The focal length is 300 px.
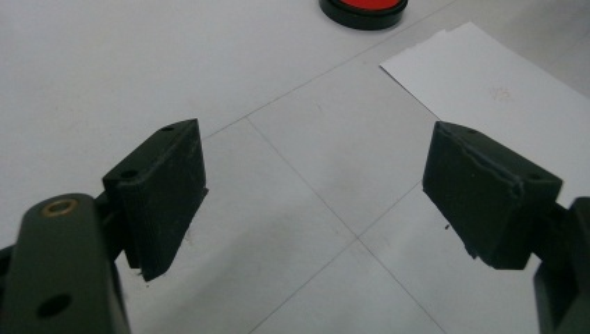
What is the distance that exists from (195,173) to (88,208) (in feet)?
0.113

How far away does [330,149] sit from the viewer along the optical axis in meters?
0.169

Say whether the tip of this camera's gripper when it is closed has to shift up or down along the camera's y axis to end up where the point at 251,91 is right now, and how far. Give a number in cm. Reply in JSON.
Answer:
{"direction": "up", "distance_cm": 4.3}

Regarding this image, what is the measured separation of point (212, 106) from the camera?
0.179m

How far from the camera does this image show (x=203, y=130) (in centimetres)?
16.9

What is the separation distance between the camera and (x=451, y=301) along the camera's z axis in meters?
0.131

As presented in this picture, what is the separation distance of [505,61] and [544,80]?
0.028 metres

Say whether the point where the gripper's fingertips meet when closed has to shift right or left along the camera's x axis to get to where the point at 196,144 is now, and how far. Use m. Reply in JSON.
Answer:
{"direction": "left", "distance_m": 0.037}

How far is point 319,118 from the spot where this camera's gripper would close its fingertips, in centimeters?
7.7

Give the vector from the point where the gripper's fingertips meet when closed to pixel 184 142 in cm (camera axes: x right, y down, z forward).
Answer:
(-3.8, -0.3, -1.7)

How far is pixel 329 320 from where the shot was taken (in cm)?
12.4

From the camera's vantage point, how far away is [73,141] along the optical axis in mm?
158

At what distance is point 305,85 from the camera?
0.635 feet

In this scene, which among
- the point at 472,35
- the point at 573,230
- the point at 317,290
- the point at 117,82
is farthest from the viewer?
the point at 472,35

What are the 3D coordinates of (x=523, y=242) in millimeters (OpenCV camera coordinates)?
(56, 18, 73)

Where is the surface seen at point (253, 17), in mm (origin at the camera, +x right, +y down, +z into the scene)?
(-31, -113, 227)

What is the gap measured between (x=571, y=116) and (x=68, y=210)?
26.9 centimetres

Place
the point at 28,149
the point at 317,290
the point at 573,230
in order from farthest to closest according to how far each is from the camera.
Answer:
the point at 28,149 → the point at 317,290 → the point at 573,230

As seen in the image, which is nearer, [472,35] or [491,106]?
[491,106]

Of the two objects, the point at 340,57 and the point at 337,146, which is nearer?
the point at 337,146

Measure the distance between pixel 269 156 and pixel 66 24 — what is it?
177 mm

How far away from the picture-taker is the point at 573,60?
0.227 meters

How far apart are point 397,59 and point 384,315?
167 mm

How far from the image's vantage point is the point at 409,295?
13.1 cm

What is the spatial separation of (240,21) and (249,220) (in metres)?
0.156

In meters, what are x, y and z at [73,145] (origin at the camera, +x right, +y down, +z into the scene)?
(-0.117, -0.011, 0.157)

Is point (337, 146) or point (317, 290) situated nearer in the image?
point (317, 290)
